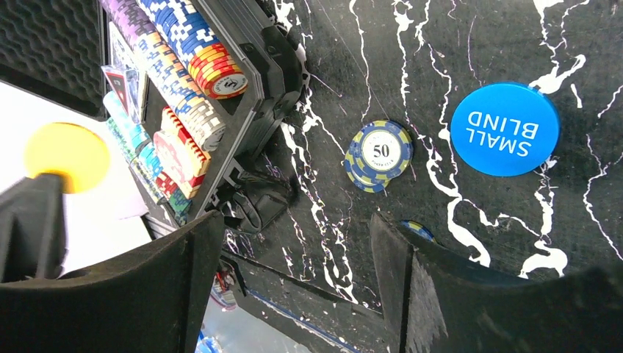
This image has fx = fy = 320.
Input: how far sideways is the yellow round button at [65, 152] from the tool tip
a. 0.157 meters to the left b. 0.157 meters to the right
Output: a
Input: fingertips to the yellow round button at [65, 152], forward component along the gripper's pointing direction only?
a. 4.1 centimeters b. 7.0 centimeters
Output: b
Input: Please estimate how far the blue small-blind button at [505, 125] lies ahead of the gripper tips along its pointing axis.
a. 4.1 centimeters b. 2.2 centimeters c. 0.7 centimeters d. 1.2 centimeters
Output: a
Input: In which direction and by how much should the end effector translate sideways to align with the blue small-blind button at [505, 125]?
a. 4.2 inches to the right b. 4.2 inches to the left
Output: a
